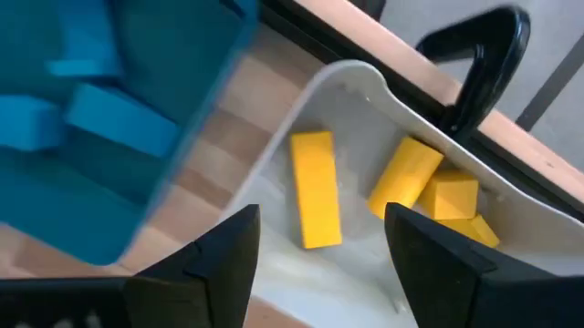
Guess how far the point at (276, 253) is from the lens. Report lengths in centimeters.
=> 22.7 centimeters.
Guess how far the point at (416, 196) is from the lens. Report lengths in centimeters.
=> 21.6 centimeters.
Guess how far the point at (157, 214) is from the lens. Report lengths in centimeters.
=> 24.3 centimeters.
